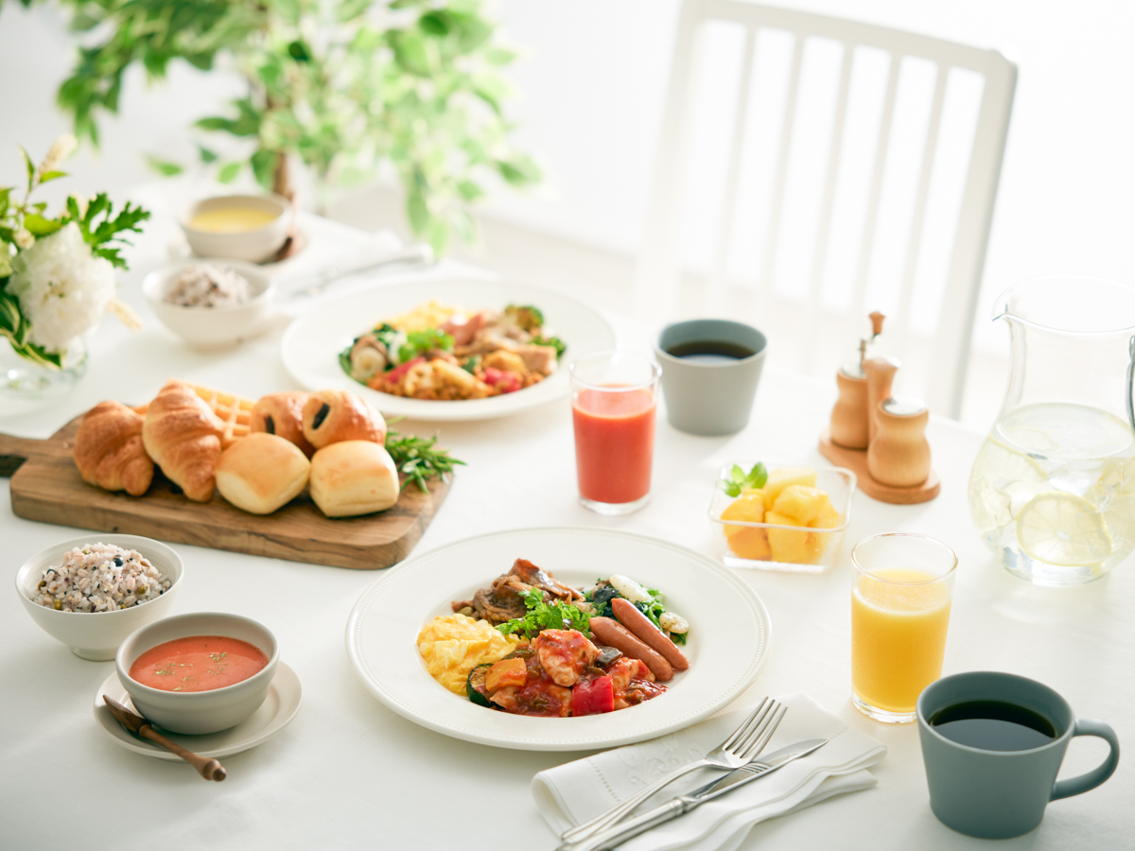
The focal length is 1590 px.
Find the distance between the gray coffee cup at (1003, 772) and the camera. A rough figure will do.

88 centimetres.

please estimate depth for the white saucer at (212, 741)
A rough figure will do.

97 centimetres.

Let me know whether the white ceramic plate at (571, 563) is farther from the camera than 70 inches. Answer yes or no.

No.

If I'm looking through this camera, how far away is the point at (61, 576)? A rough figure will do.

104 centimetres.

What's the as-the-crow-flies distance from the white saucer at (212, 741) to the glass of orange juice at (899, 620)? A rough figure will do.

42 centimetres.

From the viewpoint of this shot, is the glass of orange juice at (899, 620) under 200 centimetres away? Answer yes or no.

Yes.

